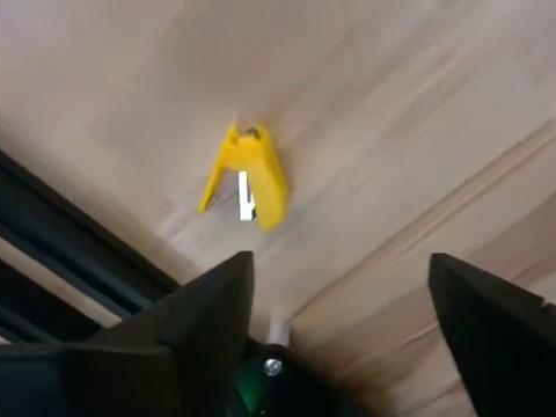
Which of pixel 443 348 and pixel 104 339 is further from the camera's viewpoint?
pixel 443 348

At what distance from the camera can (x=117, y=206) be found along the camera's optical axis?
17.8 cm

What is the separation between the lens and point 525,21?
0.127 m

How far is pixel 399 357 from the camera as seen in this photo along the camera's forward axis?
0.656 ft

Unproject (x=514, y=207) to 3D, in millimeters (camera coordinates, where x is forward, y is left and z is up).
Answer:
(157, -105, 0)

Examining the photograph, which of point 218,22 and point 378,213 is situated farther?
point 378,213

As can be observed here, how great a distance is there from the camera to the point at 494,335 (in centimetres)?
7.2

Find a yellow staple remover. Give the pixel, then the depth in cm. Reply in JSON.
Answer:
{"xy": [246, 180], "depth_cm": 16.0}

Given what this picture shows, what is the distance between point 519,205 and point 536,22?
7.3 cm

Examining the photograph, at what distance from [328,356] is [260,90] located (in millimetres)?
143

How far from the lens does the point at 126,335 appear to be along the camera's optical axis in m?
0.064

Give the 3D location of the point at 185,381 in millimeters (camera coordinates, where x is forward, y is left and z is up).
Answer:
(64, 15, -29)

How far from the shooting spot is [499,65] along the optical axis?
0.441 ft

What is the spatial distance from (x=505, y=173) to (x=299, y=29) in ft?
0.338

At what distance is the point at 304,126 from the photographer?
0.153 metres

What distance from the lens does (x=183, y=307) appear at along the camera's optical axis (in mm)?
74

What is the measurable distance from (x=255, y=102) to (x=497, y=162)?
0.103 m

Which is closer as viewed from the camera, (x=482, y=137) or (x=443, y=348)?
(x=482, y=137)
